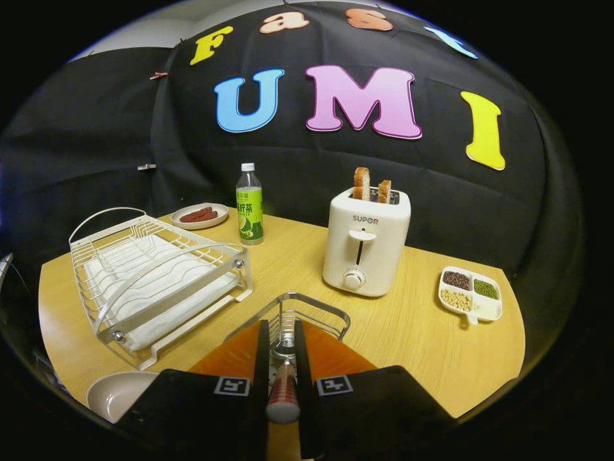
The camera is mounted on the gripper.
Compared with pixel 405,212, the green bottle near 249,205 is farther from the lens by 7.0 inches.
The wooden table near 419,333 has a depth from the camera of 9.2 inches.
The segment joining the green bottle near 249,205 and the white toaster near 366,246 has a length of 10.9 inches.
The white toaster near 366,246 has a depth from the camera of 11.0 inches.
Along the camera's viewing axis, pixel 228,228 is 22.5 inches out.
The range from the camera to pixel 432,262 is 17.4 inches.
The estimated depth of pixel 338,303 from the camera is 12.1 inches.
